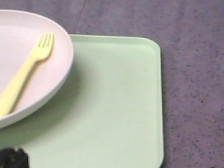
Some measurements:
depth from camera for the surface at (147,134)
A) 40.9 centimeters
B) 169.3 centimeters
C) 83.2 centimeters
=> A
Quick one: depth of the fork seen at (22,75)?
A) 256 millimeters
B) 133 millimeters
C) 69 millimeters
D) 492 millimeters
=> D
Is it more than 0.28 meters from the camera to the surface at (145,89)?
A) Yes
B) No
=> A
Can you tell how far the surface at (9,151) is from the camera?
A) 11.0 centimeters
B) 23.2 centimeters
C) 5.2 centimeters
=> A
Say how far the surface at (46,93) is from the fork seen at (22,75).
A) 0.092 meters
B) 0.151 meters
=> A
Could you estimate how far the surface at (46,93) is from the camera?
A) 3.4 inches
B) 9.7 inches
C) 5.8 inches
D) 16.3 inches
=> D
